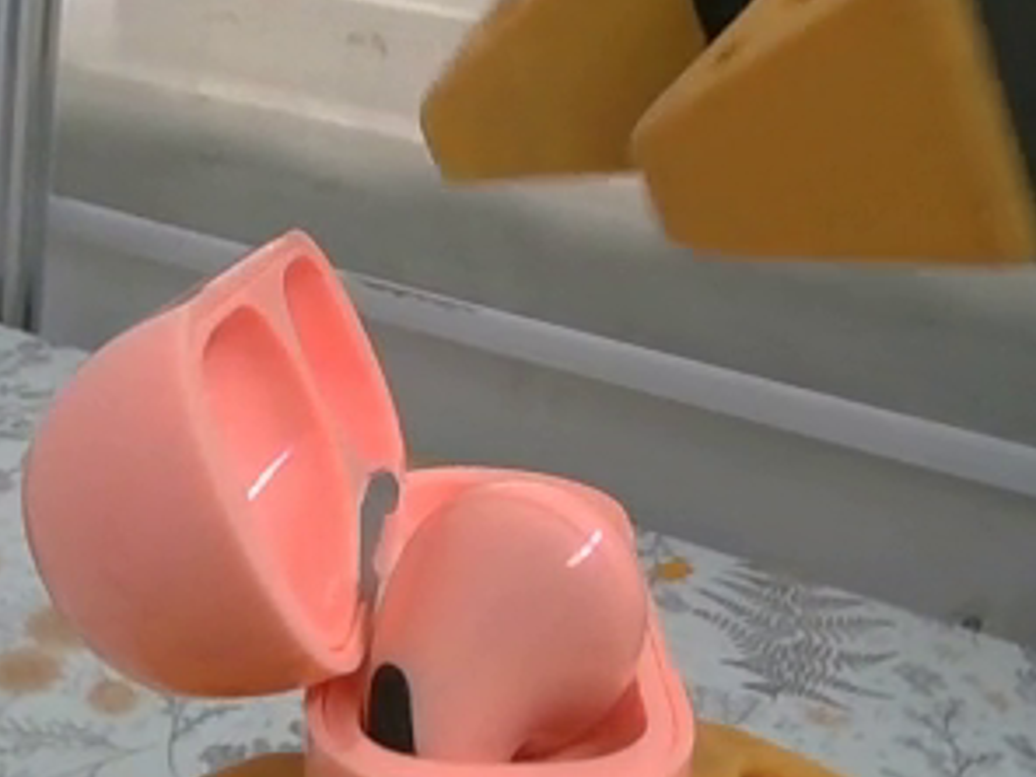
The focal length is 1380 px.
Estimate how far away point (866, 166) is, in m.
0.138
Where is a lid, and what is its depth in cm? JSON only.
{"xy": [208, 460], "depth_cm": 6.5}
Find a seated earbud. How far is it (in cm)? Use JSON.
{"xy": [512, 610], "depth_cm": 7.2}
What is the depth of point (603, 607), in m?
0.073
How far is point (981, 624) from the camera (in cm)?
80.6
